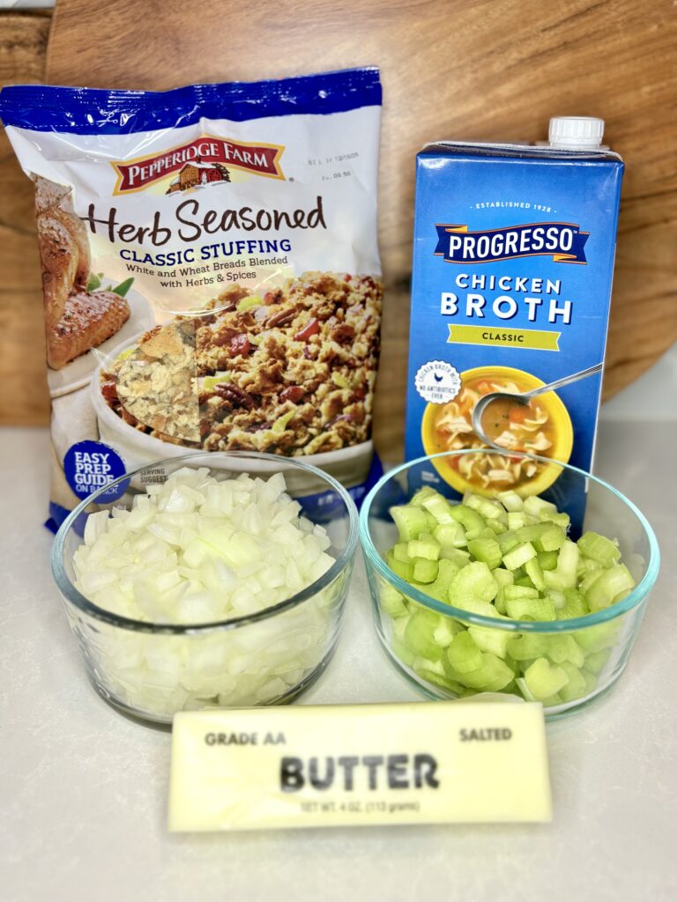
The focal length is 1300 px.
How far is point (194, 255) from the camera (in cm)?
56.8
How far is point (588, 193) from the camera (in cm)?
53.0
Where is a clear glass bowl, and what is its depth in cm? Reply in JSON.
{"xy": [214, 646], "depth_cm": 47.1}
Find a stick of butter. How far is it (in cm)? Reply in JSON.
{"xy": [359, 766], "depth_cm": 45.1}
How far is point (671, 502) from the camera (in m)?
0.633
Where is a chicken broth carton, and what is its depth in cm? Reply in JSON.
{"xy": [510, 309], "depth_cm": 55.7}
